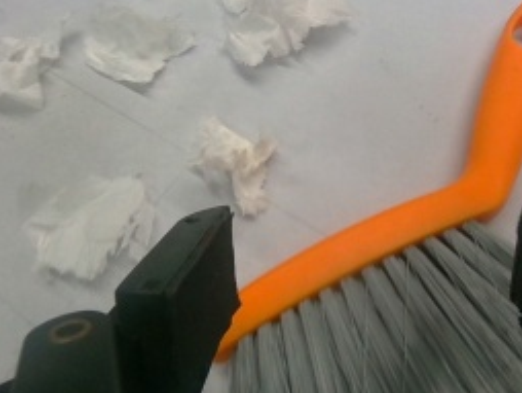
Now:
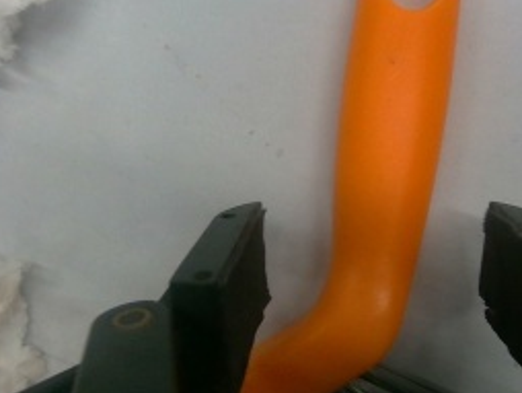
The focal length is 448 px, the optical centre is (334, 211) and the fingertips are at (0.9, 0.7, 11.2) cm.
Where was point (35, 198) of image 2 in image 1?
[287, 119]
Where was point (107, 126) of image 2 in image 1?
[337, 92]
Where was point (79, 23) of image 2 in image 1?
[334, 44]
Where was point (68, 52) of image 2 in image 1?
[324, 56]
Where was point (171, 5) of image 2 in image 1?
[387, 43]
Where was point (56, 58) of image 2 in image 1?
[317, 57]
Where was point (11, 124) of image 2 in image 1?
[284, 83]
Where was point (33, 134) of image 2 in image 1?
[295, 89]
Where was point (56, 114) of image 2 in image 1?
[310, 82]
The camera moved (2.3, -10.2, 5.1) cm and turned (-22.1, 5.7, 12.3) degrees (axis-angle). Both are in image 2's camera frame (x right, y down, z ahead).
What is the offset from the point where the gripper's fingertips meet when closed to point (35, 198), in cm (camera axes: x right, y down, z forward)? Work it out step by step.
Match in image 1: (287, 119)
Lens distortion: small
Corrected for the turn = (287, 119) rotated by (22.1, -5.7, -12.3) degrees = (186, -69)
Shift in y = -69 - 198 = -267 px
Pixels from centre = -69 - 211 = -280 px
Depth = (focal length · move down - pixels from centre · move ahead) / shift = (448 · (-10.2) - (-280) · 5.1) / (-267) = (-4569.6 - (-1428)) / (-267) = -3141.6 / (-267) = 11.8 cm
Right of the camera = (x - centre x) · depth / focal length = (35 - 334) · 11.8 / 448 = -7.9 cm
Down from the camera = (y - centre y) · depth / focal length = (198 - 211) · 11.8 / 448 = -0.3 cm
Offset = (right, down, depth) - fingertips = (-7.9, -0.3, 11.8) - (0.9, 0.7, 11.2) = (-8.8, -1.0, 0.6) cm
If I closed now, would that point be between the fingertips? no
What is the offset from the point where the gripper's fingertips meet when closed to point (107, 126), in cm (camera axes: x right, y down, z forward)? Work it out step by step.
Match in image 1: (337, 92)
Lens distortion: small
Corrected for the turn = (337, 92) rotated by (22.1, -5.7, -12.3) degrees = (236, -119)
Shift in y = -119 - 126 = -245 px
Pixels from centre = -119 - 211 = -330 px
Depth = (focal length · move down - pixels from centre · move ahead) / shift = (448 · (-10.2) - (-330) · 5.1) / (-245) = (-4569.6 - (-1683)) / (-245) = -2886.6 / (-245) = 11.8 cm
Right of the camera = (x - centre x) · depth / focal length = (107 - 334) · 11.8 / 448 = -6.0 cm
Down from the camera = (y - centre y) · depth / focal length = (126 - 211) · 11.8 / 448 = -2.2 cm
Offset = (right, down, depth) - fingertips = (-6.0, -2.2, 11.8) - (0.9, 0.7, 11.2) = (-6.9, -2.9, 0.6) cm
If I closed now, would that point be between the fingertips? no
